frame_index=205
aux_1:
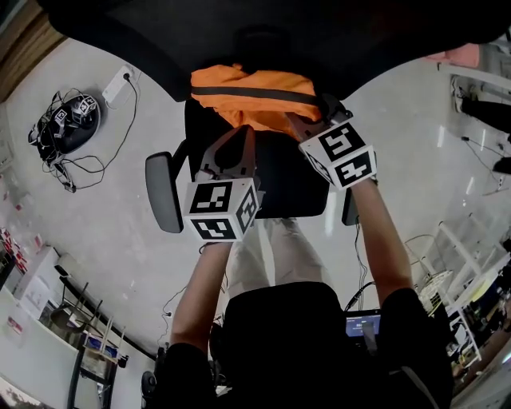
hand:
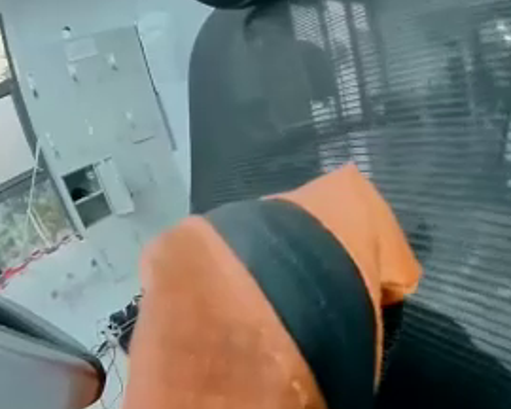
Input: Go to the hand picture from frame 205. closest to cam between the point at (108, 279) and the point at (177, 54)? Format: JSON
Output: {"answer": "point at (108, 279)"}
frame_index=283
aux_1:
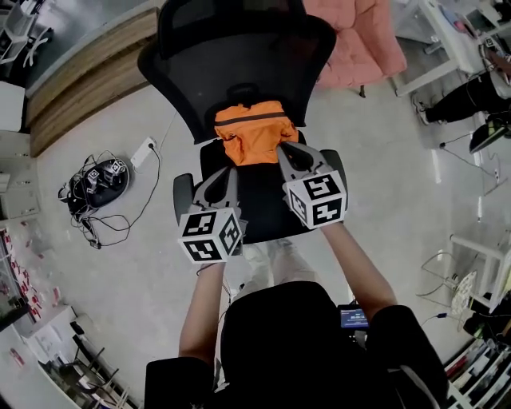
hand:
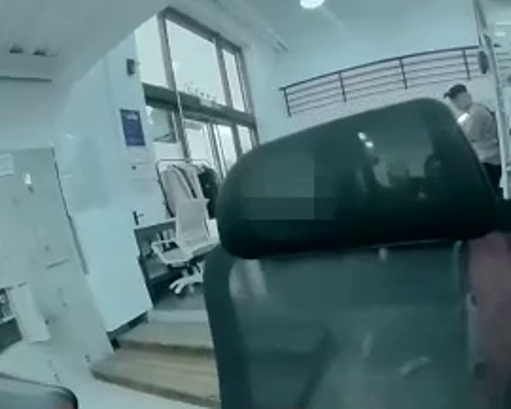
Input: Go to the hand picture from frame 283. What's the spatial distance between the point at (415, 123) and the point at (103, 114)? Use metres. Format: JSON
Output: {"answer_m": 3.46}
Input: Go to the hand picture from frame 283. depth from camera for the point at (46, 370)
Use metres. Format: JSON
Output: {"answer_m": 1.66}
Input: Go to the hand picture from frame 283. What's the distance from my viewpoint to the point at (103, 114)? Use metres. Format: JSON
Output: {"answer_m": 3.08}
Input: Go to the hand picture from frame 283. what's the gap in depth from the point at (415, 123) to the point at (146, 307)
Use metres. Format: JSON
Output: {"answer_m": 2.23}
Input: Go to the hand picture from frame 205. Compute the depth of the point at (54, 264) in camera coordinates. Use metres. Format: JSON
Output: {"answer_m": 1.97}
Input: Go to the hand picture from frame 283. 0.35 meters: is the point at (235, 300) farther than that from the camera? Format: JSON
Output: {"answer": true}
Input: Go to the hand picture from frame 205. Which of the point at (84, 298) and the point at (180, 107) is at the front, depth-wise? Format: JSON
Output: {"answer": "point at (84, 298)"}
